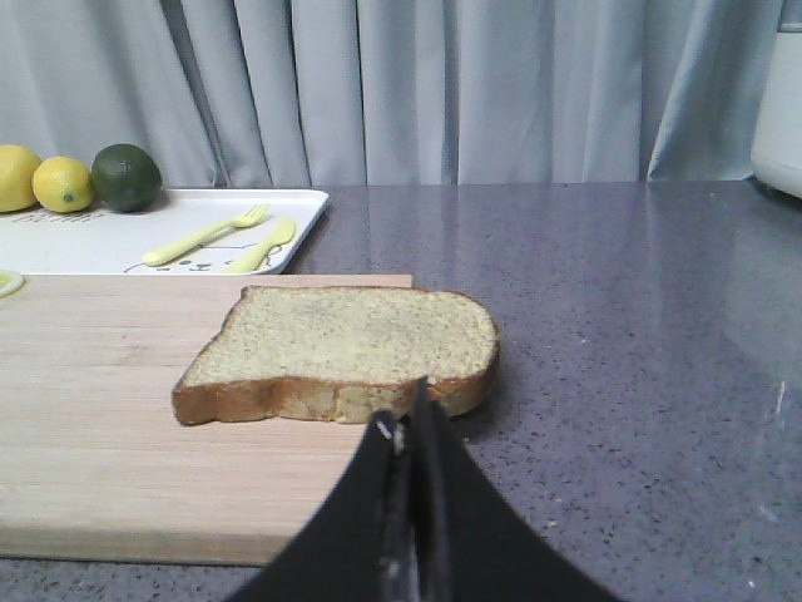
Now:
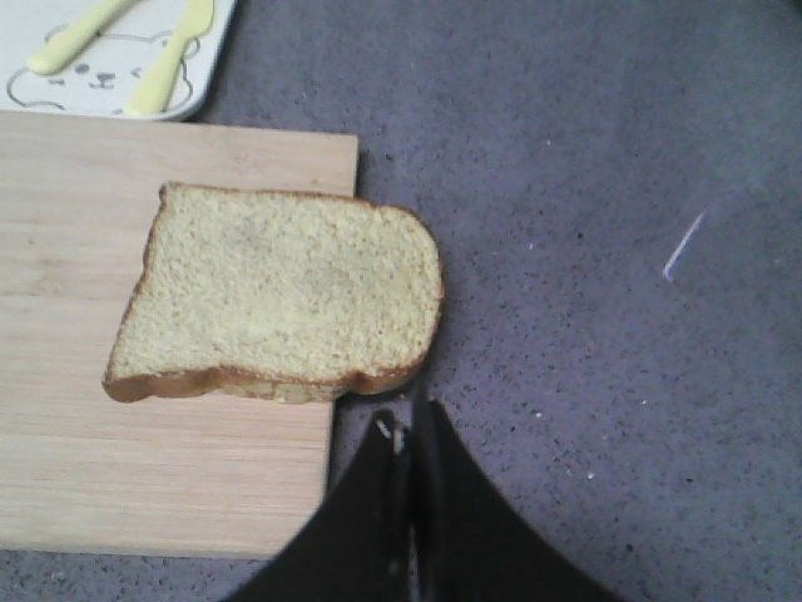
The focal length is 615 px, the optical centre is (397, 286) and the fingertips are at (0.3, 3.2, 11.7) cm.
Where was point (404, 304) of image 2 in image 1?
[460, 342]
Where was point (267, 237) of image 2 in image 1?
[332, 309]
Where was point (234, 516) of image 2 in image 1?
[286, 503]
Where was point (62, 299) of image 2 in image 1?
[143, 366]
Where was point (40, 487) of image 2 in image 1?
[91, 484]
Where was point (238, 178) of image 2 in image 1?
[309, 285]
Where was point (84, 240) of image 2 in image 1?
[170, 335]
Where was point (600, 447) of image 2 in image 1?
[695, 476]
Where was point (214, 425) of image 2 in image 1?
[274, 439]
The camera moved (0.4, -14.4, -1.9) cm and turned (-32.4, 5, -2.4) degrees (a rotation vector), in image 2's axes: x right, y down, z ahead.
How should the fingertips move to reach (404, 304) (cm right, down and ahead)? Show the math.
Match in image 1: (460, 342)
Lens distortion: small
Without the rotation = (460, 342) rotated by (32.4, -5, 2.4) degrees = (414, -28)
Shift in y = -28 - 304 = -332 px
Pixels from centre = -28 - 286 = -314 px
Depth = (focal length * move down - pixels from centre * move ahead) / shift = (615 * (-14.4) - (-314) * (-1.9)) / (-332) = (-8856 - 596.6) / (-332) = -9452.6 / (-332) = 28.5 cm
Right of the camera = (x - centre x) * depth / focal length = (404 - 397) * 28.5 / 615 = 0.3 cm
Down from the camera = (y - centre y) * depth / focal length = (304 - 286) * 28.5 / 615 = 0.8 cm
From the fingertips = (right, down, depth) - fingertips = (0.3, 0.8, 28.5) - (0.3, 3.2, 11.7) = (0.0, -2.4, 16.8) cm
If I closed now, would that point be between the fingertips? no
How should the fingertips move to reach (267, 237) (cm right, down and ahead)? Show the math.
Match in image 1: (332, 309)
Lens distortion: small
Without the rotation = (332, 309) rotated by (32.4, -5, 2.4) degrees = (268, -80)
Shift in y = -80 - 237 = -317 px
Pixels from centre = -80 - 286 = -366 px
Depth = (focal length * move down - pixels from centre * move ahead) / shift = (615 * (-14.4) - (-366) * (-1.9)) / (-317) = (-8856 - 695.4) / (-317) = -9551.4 / (-317) = 30.1 cm
Right of the camera = (x - centre x) * depth / focal length = (267 - 397) * 30.1 / 615 = -6.4 cm
Down from the camera = (y - centre y) * depth / focal length = (237 - 286) * 30.1 / 615 = -2.4 cm
From the fingertips = (right, down, depth) - fingertips = (-6.4, -2.4, 30.1) - (0.3, 3.2, 11.7) = (-6.7, -5.6, 18.4) cm
If I closed now, would that point be between the fingertips? no
